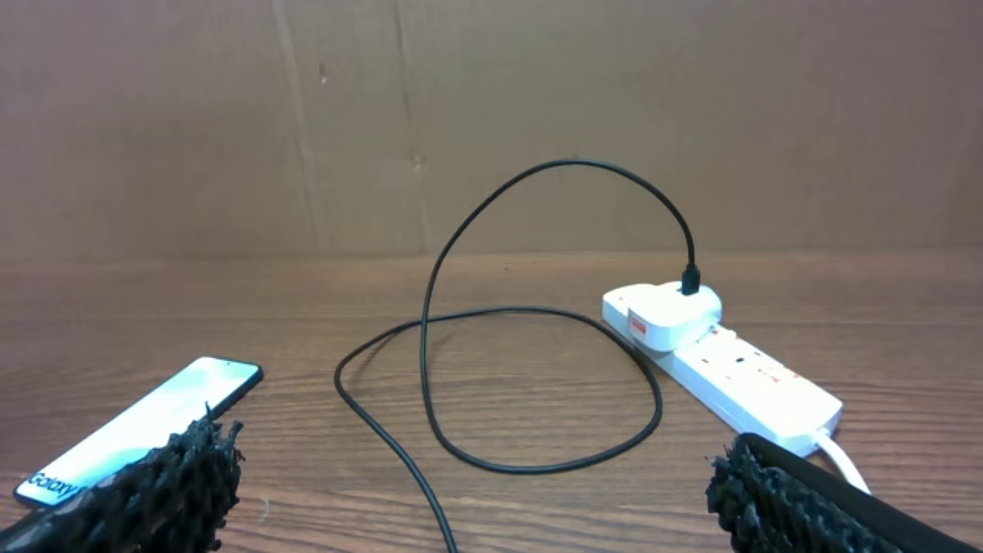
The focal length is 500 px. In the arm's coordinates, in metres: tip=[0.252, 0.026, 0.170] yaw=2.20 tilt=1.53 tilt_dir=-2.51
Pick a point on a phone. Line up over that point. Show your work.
Phone: at (212, 381)
Where the gripper would land: below the image
Gap right in the image: about -0.248 m
Gap up in the image: about 0.262 m
Image right, in the arm's axes = (cos(yaw), sin(yaw)) = (cos(2.20), sin(2.20)) = (-0.589, 0.808)
Image up, in the arm's axes = (-sin(yaw), cos(yaw)) = (-0.808, -0.589)
Move = gap right * image right + gap up * image up = -0.248 * (-0.589, 0.808) + 0.262 * (-0.808, -0.589) = (-0.066, -0.355) m
Goal = tip + move = (0.252, 0.026) + (-0.066, -0.355) = (0.186, -0.329) m
Length of the move = sqrt((-0.066)^2 + (-0.355)^2) = 0.361 m
Lined up before the move (within 0.02 m)? 0.361 >= 0.02, so no
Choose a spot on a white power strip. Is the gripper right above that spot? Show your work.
White power strip: at (759, 397)
Where the gripper would land: below the image
Gap right in the image: about 0.167 m
Gap up in the image: about 0.191 m
Image right, in the arm's axes = (cos(yaw), sin(yaw)) = (cos(2.20), sin(2.20)) = (-0.589, 0.808)
Image up, in the arm's axes = (-sin(yaw), cos(yaw)) = (-0.808, -0.589)
Move = gap right * image right + gap up * image up = 0.167 * (-0.589, 0.808) + 0.191 * (-0.808, -0.589) = (-0.253, 0.022) m
Goal = tip + move = (0.252, 0.026) + (-0.253, 0.022) = (-0.001, 0.048) m
Length of the move = sqrt((-0.253)^2 + 0.022^2) = 0.254 m
Lined up (within 0.02 m)? 0.254 >= 0.02, so no
